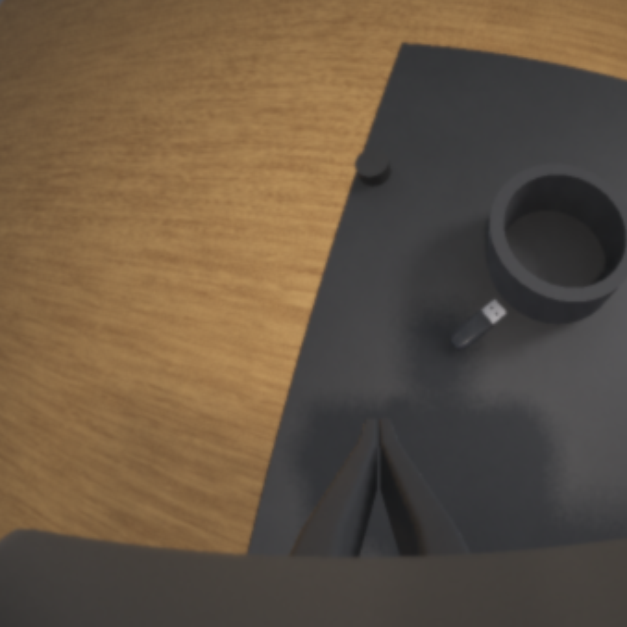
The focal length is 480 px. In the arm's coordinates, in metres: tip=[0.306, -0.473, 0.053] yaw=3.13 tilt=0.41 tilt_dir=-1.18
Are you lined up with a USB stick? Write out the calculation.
USB stick: at (478, 326)
Where the gripper would land: (412, 447)
Gap right in the picture: about 0.044 m
Gap up in the picture: about 0.075 m
Picture right, in the arm's axes = (cos(yaw), sin(yaw)) = (cos(3.13), sin(3.13)) = (-1.000, 0.012)
Picture up, in the arm's axes = (-sin(yaw), cos(yaw)) = (-0.012, -1.000)
Move = gap right * picture right + gap up * picture up = 0.044 * (-1.000, 0.012) + 0.075 * (-0.012, -1.000) = (-0.045, -0.074) m
New position = tip + move = (0.306, -0.473) + (-0.045, -0.074) = (0.261, -0.547) m
Distance to move = sqrt((-0.045)^2 + (-0.074)^2) = 0.087 m
Lined up (within 0.02 m)? 0.087 >= 0.02, so no
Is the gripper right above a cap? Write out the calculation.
Cap: at (372, 167)
Where the gripper would land: (412, 447)
Gap right in the picture: about -0.021 m
Gap up in the picture: about 0.197 m
Picture right, in the arm's axes = (cos(yaw), sin(yaw)) = (cos(3.13), sin(3.13)) = (-1.000, 0.012)
Picture up, in the arm's axes = (-sin(yaw), cos(yaw)) = (-0.012, -1.000)
Move = gap right * picture right + gap up * picture up = -0.021 * (-1.000, 0.012) + 0.197 * (-0.012, -1.000) = (0.019, -0.197) m
New position = tip + move = (0.306, -0.473) + (0.019, -0.197) = (0.325, -0.670) m
Distance to move = sqrt(0.019^2 + (-0.197)^2) = 0.198 m
Lined up (within 0.02 m)? 0.198 >= 0.02, so no
